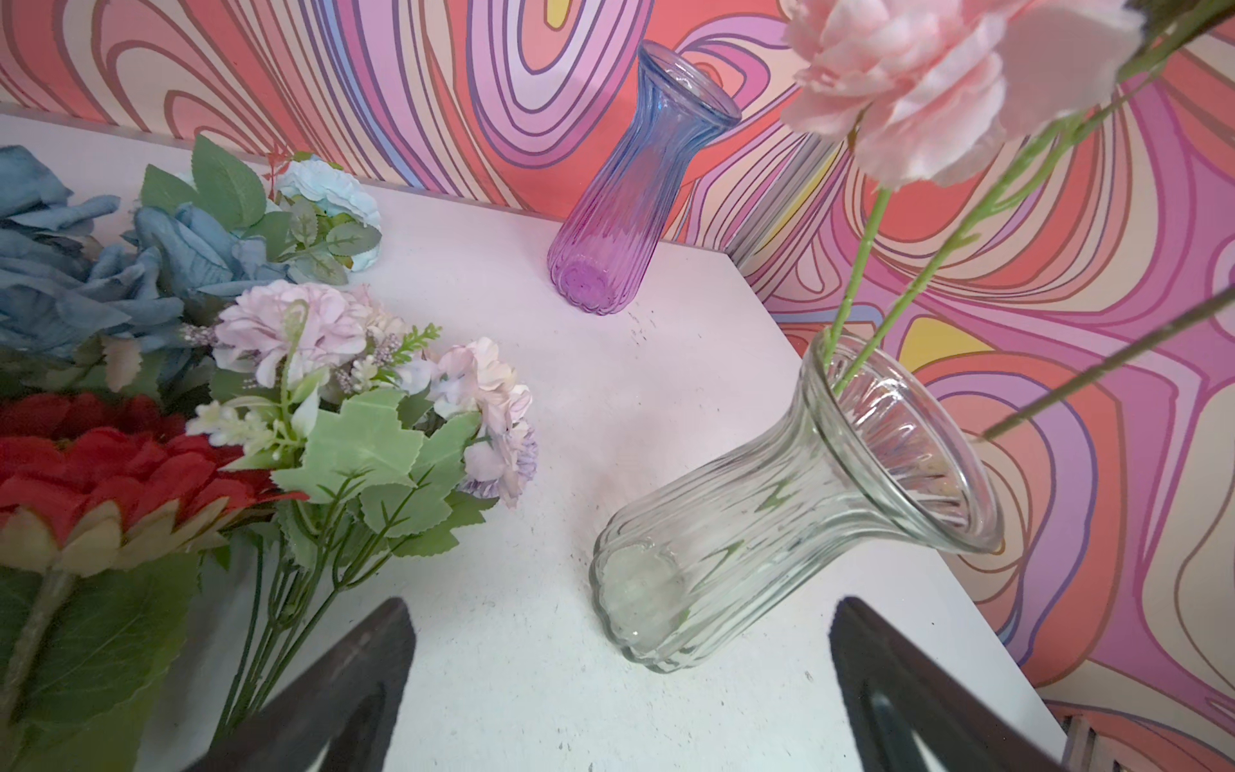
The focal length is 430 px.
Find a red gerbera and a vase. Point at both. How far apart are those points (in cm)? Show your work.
Red gerbera: pixel (118, 491), depth ≈ 11.8 cm
Vase: pixel (864, 468), depth ≈ 14.9 cm
Offset across the image ≈ 22.1 cm
Depth offset = 14.9 − 11.8 = 3.1 cm
Distance = √(offset across the image² + depth offset²) = √(22.1² + 3.1²) = 22.3 cm
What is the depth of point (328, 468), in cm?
15.1
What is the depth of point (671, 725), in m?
0.272
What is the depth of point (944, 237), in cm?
57.0
